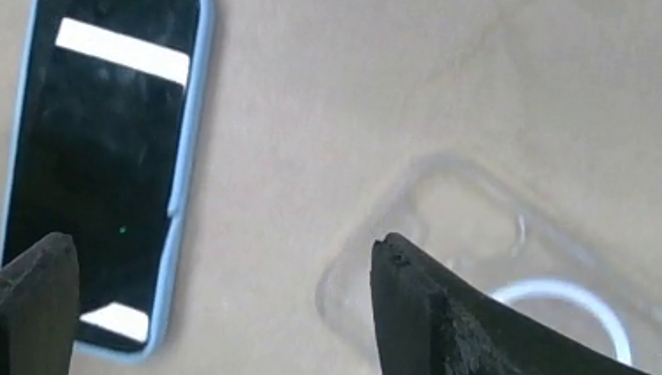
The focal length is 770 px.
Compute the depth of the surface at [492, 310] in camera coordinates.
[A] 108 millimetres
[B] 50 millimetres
A
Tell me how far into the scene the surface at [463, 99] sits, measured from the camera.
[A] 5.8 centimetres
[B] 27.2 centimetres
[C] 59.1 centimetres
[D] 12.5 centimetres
B
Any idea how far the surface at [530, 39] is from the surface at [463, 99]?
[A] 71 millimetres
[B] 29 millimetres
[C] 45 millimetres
B
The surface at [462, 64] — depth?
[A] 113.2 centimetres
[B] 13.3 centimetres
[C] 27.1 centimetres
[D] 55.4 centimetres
C
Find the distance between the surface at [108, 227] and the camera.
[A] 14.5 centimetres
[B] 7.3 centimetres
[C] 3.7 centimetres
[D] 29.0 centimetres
D
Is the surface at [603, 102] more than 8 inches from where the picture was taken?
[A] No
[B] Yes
B
